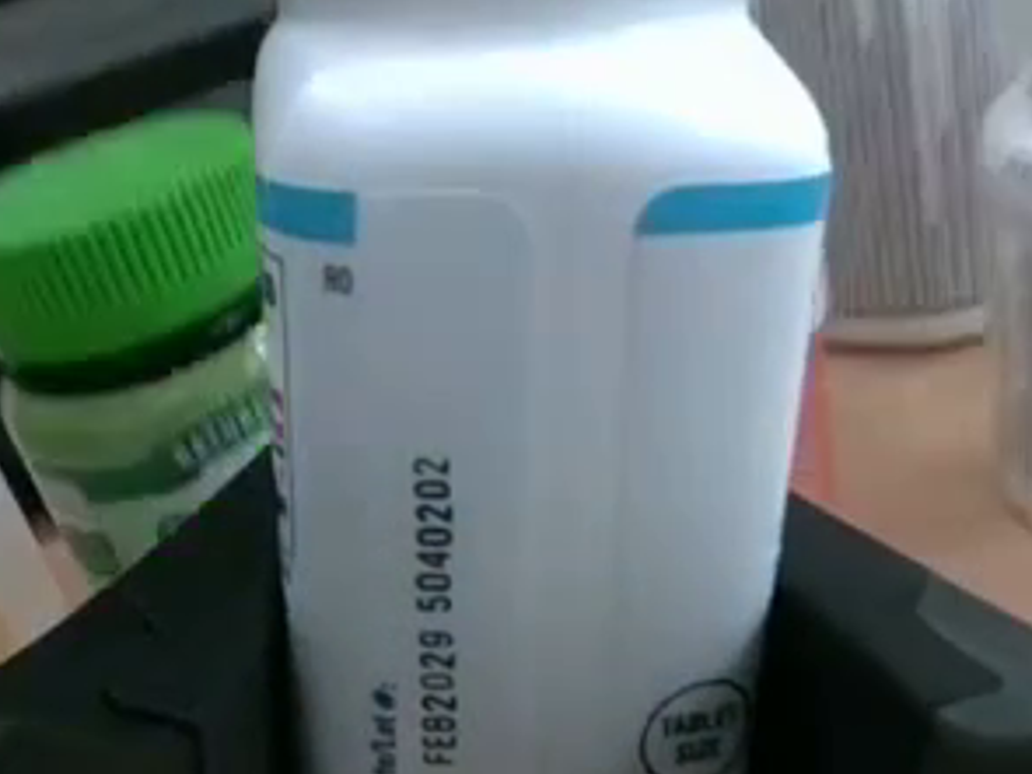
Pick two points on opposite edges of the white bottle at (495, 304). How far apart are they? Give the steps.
True size: about 3.4 cm
Opposite edges: (273, 316), (818, 289)
Size in the image = sqrt((818 - 273)^2 + (316 - 289)^2) = 546 px
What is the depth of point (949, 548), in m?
0.180
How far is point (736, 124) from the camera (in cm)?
6.4
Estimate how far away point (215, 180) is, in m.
0.143
